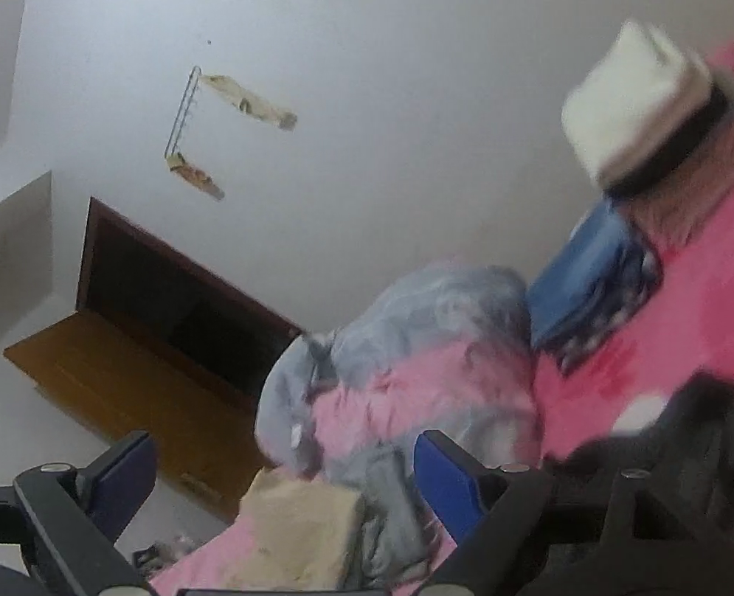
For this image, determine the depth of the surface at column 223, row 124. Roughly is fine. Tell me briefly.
Its depth is about 2.0 metres.
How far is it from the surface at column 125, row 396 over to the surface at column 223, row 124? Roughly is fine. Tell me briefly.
Around 1.4 metres.
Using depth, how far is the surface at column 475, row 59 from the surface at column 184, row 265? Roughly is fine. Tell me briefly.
About 1.6 metres, straight-line.
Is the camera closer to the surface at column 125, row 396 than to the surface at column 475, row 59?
No.
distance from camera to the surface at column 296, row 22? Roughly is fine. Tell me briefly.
That's 1.7 metres.
